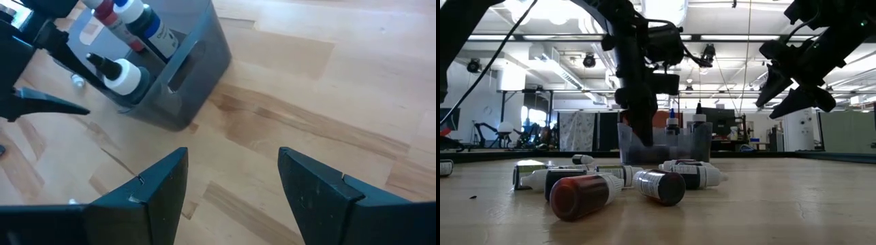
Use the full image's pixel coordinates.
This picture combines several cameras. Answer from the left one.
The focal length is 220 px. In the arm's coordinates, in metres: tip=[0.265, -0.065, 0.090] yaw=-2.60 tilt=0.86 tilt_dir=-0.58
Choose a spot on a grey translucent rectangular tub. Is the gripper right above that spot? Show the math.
Grey translucent rectangular tub: at (178, 71)
Spot straight below the gripper: (282, 183)
Error right in the picture ≈ -0.062 m
Error up in the picture ≈ 0.087 m
Picture right, in the arm's axes = (cos(yaw), sin(yaw)) = (cos(-2.60), sin(-2.60)) = (-0.857, -0.516)
Picture up, in the arm's axes = (-sin(yaw), cos(yaw)) = (0.516, -0.857)
Move = error right · picture right + error up · picture up = -0.062 · (-0.857, -0.516) + 0.087 · (0.516, -0.857) = (0.098, -0.043) m
Target = tip + move = (0.265, -0.065) + (0.098, -0.043) = (0.363, -0.108) m
Distance to move = √(0.098² + (-0.043)²) = 0.107 m
Lined up (within 0.02 m)? 0.107 ≥ 0.02, so no
